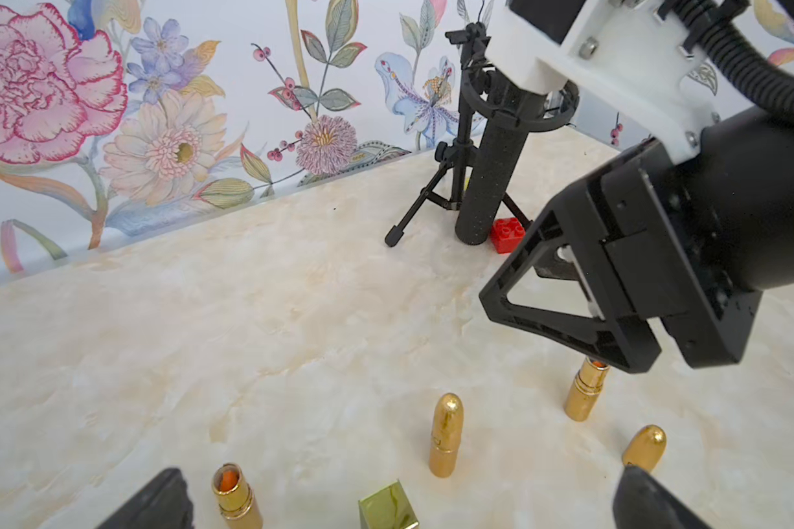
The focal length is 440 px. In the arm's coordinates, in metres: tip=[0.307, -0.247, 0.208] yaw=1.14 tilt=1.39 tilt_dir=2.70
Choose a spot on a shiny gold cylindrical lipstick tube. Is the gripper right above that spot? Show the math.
Shiny gold cylindrical lipstick tube: at (230, 485)
Spot straight below the gripper: below the image
Offset right in the image: about -0.090 m
Offset up in the image: about 0.072 m
Image right, in the arm's axes = (cos(yaw), sin(yaw)) = (cos(1.14), sin(1.14)) = (0.418, 0.909)
Image up, in the arm's axes = (-sin(yaw), cos(yaw)) = (-0.909, 0.418)
Move = offset right * image right + offset up * image up = -0.090 * (0.418, 0.909) + 0.072 * (-0.909, 0.418) = (-0.103, -0.052) m
Target = tip + move = (0.307, -0.247) + (-0.103, -0.052) = (0.204, -0.299) m
Distance to move = sqrt((-0.103)^2 + (-0.052)^2) = 0.115 m
Lined up (within 0.02 m)? 0.115 >= 0.02, so no
